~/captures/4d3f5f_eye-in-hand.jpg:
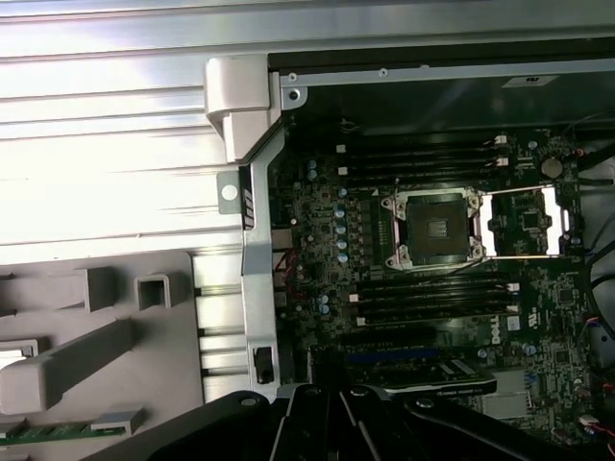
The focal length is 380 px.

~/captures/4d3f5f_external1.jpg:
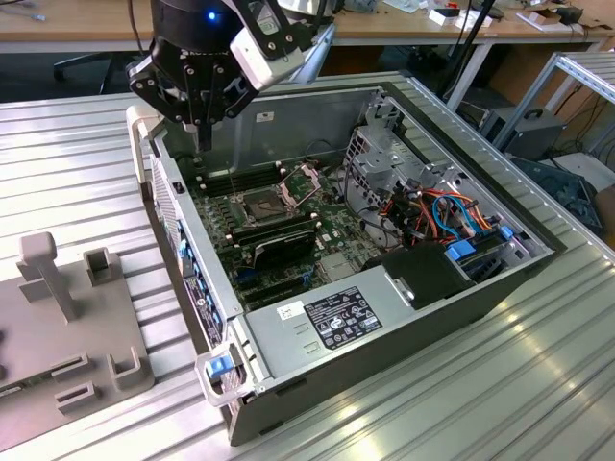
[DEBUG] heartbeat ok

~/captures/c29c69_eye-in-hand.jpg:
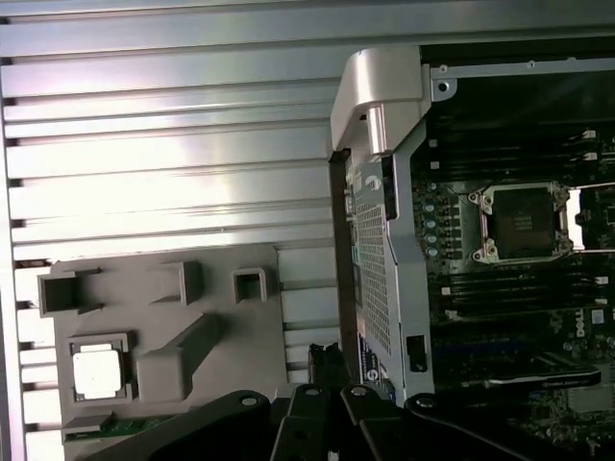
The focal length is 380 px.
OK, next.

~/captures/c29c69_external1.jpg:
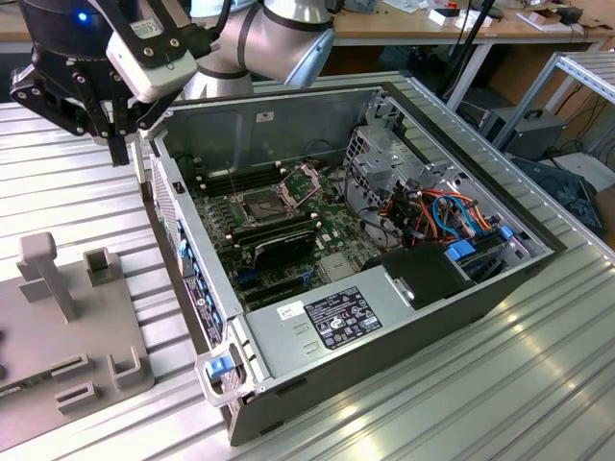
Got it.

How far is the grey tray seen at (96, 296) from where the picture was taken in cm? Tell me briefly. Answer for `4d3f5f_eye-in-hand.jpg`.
Approximately 33.7 cm.
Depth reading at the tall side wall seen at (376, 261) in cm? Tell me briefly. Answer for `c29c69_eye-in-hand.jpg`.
Estimated at 25.4 cm.
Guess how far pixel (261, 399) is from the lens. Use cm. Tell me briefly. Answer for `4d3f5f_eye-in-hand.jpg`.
Around 10.8 cm.
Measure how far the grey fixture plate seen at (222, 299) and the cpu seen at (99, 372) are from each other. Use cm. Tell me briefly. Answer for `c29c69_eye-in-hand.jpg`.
12.9 cm or so.
